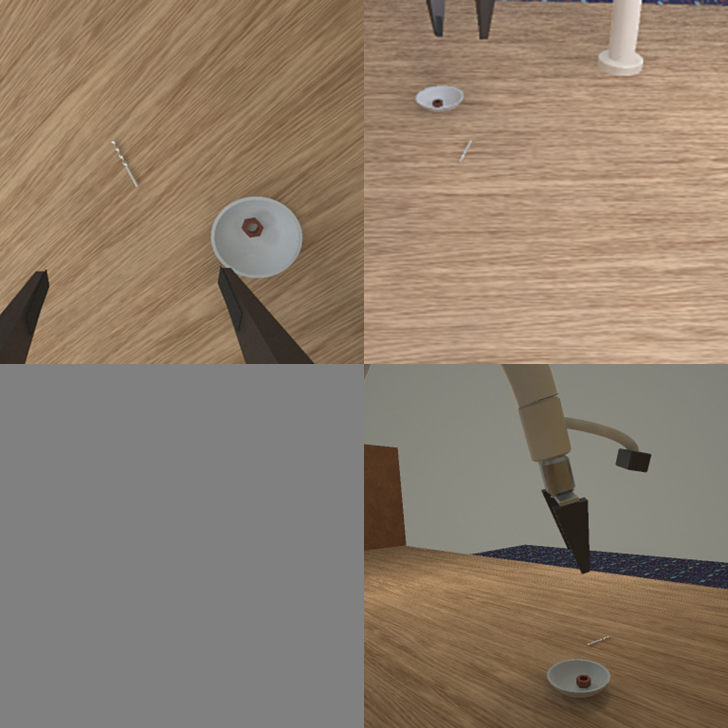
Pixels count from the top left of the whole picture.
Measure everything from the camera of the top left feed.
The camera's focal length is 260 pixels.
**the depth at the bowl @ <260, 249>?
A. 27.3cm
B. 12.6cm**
A

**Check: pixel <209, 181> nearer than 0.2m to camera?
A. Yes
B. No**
B

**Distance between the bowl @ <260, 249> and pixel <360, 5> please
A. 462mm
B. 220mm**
B

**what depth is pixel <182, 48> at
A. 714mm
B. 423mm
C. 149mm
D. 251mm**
D

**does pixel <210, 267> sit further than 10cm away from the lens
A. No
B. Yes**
B

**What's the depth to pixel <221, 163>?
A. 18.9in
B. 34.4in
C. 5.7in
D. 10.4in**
D

